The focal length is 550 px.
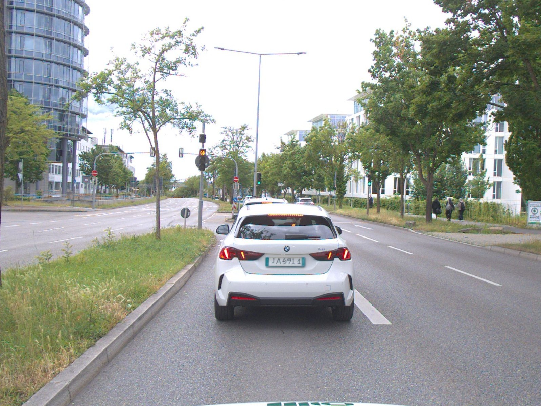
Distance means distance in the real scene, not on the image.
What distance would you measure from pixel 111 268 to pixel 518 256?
37.7 feet

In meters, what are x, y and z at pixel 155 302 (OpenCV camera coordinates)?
(-1.58, 1.30, 7.53)

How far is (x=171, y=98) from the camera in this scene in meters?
15.6

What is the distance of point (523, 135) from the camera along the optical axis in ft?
112

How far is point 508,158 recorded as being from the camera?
32781 millimetres

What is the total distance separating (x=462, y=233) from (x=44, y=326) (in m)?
23.1

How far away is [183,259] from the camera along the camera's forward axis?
39.5 ft

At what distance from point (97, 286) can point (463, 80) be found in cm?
1697

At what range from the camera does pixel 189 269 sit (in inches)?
433

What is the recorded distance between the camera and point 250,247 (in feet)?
21.3

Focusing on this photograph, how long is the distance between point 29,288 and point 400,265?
8963 mm

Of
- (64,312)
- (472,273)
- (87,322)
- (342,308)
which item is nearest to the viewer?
(87,322)

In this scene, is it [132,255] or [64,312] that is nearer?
[64,312]

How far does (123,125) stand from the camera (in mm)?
16910

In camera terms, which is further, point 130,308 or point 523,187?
point 523,187

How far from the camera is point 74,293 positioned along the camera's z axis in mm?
6367

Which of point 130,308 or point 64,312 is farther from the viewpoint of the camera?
point 130,308

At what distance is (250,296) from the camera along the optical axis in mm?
6507

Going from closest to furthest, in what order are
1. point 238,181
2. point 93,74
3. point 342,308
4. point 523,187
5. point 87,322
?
point 87,322 < point 342,308 < point 93,74 < point 523,187 < point 238,181

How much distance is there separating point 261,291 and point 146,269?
4383 mm

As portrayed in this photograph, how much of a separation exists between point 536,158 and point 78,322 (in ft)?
105

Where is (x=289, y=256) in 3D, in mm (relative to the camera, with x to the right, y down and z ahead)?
(235, 616, 6546)

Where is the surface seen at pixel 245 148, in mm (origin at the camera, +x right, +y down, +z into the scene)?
(-3433, -7326, 76783)
